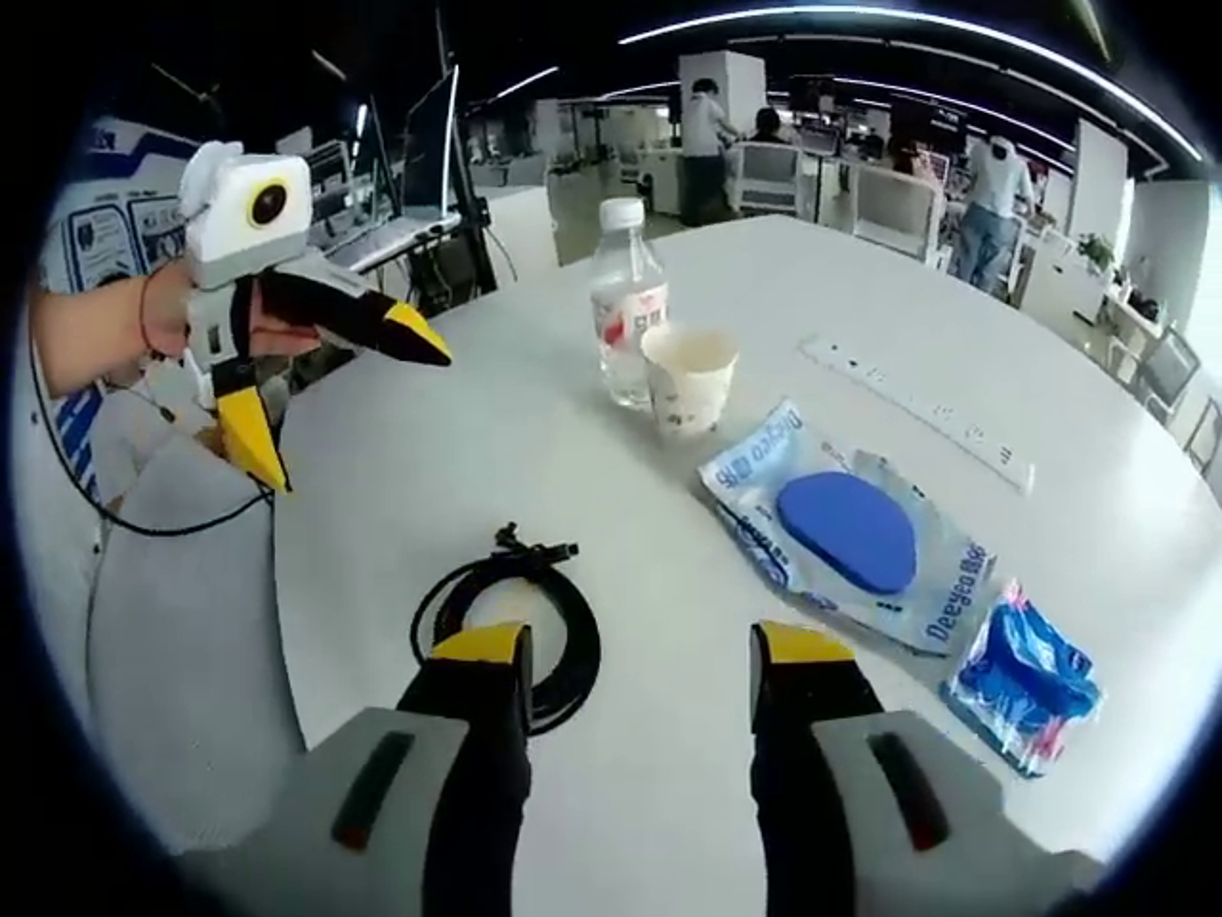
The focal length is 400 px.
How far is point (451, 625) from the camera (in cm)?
20.4
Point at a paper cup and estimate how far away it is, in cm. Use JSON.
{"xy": [694, 386], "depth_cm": 25.3}
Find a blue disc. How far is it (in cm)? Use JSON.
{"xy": [833, 514], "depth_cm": 23.6}
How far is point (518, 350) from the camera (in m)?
0.45
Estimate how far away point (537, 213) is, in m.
1.75
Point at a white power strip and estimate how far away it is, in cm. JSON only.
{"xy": [825, 352], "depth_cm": 39.5}
